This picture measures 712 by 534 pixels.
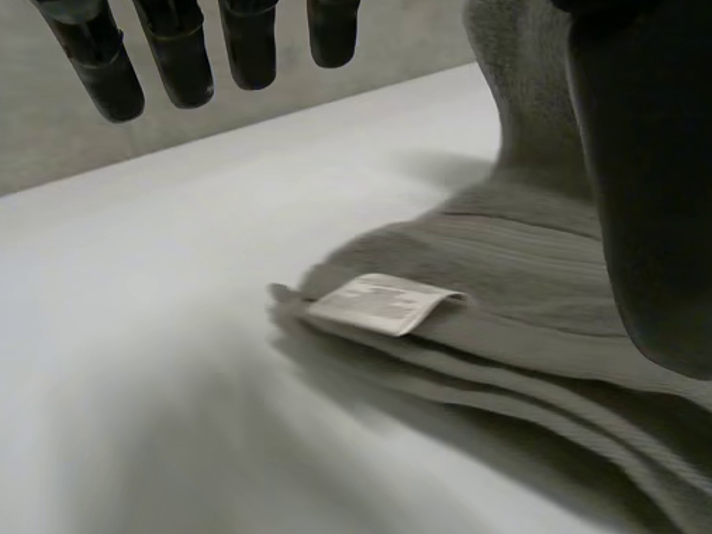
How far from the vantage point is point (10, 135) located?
1.871 ft

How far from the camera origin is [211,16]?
0.64 m

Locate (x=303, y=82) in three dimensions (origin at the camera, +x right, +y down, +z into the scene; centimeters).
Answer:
(-7.1, -24.8, 73.8)

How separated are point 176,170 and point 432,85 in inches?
15.67

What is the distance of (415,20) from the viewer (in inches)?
31.75

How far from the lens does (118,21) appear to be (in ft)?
1.95

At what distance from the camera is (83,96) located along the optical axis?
597 mm

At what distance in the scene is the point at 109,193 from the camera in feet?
1.76

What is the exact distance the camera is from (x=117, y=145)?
0.63m

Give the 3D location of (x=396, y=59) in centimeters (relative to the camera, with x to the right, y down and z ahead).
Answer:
(5.9, -30.6, 81.0)

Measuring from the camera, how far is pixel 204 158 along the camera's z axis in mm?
599

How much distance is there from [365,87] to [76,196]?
42.8cm

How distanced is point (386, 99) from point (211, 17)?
24.5 cm

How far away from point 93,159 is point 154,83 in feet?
0.36

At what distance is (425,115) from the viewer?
654 millimetres

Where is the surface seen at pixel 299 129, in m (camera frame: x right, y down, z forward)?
(-0.068, -0.165, 0.662)

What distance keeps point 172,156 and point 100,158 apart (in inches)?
3.26

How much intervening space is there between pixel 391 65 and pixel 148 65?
13.78 inches
